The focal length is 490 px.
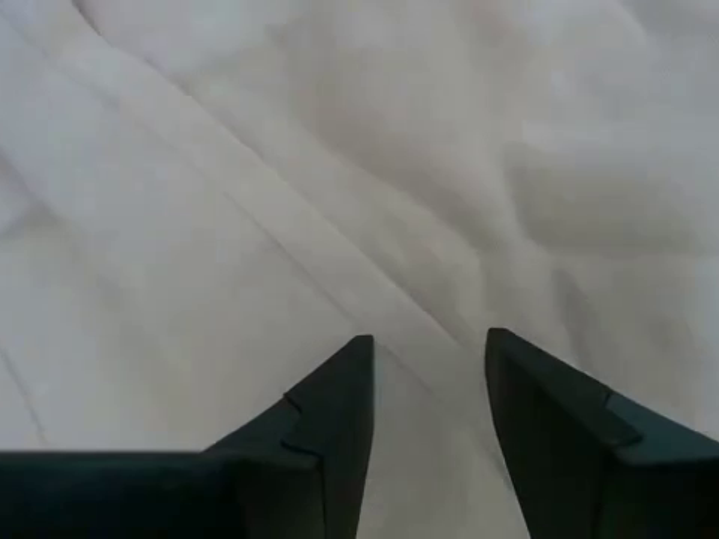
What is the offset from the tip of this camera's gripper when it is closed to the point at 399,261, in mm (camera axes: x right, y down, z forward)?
(-7, -22, 7)

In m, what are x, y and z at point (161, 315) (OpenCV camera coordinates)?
(-0.048, 0.011, 0.121)

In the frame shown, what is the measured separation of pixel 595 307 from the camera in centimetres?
11.0

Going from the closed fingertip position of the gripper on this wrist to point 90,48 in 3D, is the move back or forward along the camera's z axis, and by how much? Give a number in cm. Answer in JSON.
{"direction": "forward", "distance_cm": 2.2}

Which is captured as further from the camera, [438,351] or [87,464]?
[438,351]

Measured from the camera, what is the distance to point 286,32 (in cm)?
12.5

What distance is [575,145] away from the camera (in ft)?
0.37

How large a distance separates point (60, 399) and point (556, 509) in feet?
0.38

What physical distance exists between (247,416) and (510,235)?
0.254 feet

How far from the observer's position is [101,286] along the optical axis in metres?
0.12

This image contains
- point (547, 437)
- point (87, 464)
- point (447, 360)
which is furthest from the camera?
point (447, 360)

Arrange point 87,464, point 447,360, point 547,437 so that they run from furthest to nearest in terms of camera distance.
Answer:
point 447,360
point 547,437
point 87,464

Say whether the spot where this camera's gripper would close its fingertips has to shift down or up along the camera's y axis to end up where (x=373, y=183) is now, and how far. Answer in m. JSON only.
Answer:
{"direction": "up", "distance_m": 0.041}

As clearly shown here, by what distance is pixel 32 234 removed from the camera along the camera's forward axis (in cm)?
12.7

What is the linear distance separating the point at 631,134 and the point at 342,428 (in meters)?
0.10

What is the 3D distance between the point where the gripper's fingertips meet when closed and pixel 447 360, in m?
0.005

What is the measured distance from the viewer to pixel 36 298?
126 millimetres

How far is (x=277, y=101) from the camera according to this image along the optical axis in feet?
0.41

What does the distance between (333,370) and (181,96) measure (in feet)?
0.28

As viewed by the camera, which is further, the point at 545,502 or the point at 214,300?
the point at 214,300

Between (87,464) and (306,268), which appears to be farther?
(306,268)

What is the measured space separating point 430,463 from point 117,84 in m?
0.12

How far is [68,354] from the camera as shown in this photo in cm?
12.4

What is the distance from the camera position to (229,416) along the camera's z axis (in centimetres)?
12.1

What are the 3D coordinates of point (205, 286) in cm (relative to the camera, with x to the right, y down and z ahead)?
(-3.7, 0.4, 12.0)

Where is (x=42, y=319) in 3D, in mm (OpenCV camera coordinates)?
(-80, 13, 126)

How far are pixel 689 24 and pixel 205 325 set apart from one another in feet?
0.45
